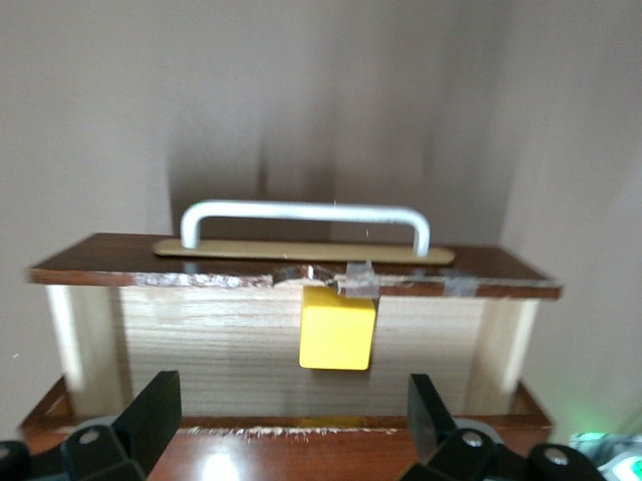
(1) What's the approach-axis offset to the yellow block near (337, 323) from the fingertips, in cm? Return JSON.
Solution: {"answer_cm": 11.9}
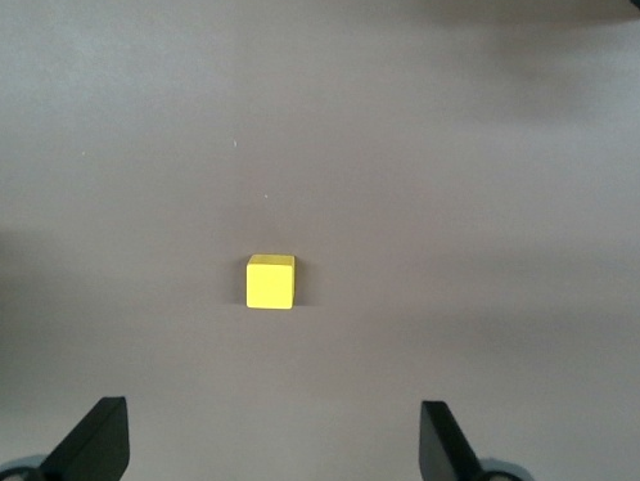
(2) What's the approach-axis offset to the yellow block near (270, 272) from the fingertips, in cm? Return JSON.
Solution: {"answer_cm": 37.1}
